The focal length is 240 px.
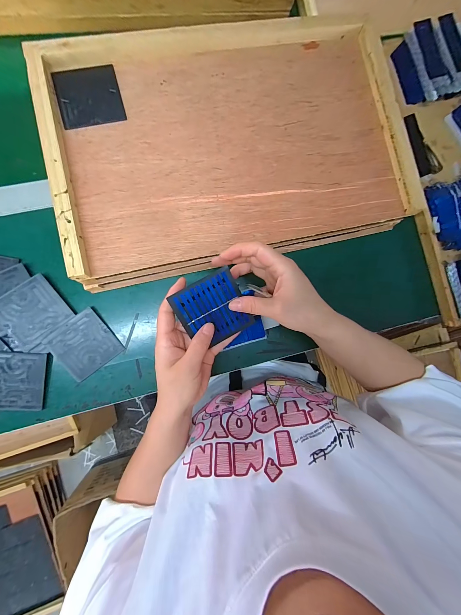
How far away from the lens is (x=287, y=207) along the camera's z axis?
0.332 meters

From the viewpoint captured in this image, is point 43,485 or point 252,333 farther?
point 43,485

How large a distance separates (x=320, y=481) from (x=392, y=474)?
6.3cm

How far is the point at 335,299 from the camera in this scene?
0.425 metres

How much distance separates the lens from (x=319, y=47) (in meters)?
0.355

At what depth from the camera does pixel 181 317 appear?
280 mm

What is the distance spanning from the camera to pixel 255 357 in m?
0.377

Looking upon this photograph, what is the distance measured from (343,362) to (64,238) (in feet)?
1.260

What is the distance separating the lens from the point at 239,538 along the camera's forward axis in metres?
0.204

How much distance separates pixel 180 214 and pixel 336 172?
23.0 centimetres

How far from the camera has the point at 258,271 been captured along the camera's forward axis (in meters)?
0.311

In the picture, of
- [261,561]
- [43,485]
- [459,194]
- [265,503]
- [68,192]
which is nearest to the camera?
[261,561]

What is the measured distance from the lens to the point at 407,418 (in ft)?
0.883

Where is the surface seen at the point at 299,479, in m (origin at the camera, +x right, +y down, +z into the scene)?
(0.067, 0.167, 0.232)

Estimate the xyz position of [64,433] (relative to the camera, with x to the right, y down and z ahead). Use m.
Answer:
(-0.536, 0.408, 0.772)

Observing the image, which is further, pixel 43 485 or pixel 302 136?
pixel 43 485

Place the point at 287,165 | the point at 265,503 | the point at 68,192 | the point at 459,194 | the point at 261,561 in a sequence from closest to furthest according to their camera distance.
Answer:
1. the point at 261,561
2. the point at 265,503
3. the point at 68,192
4. the point at 287,165
5. the point at 459,194

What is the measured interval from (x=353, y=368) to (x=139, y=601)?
31.6 cm

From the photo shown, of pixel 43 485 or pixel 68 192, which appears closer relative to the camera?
pixel 68 192

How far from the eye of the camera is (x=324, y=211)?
33.6 cm

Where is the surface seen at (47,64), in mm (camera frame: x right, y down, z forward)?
(-235, -312, 306)

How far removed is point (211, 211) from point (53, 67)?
0.273 metres

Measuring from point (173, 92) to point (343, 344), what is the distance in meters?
0.406
